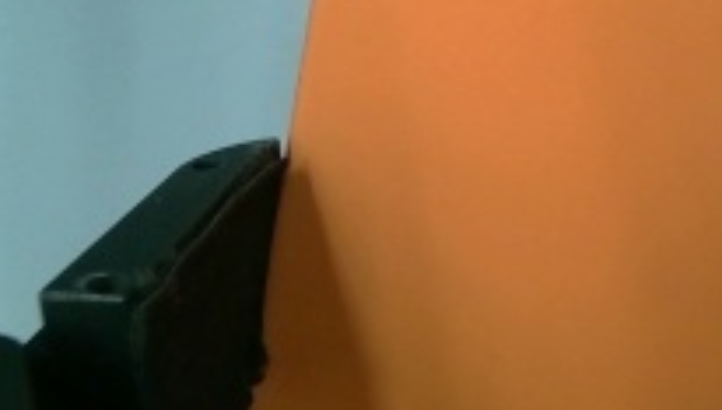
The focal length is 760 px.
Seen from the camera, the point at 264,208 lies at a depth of 8 centimeters.
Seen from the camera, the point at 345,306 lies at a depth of 8 centimeters.
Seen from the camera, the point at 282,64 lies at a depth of 20 centimeters.
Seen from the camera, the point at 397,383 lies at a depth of 8 centimeters.
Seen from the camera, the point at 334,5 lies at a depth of 9 centimeters.
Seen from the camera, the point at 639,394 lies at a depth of 8 centimeters.
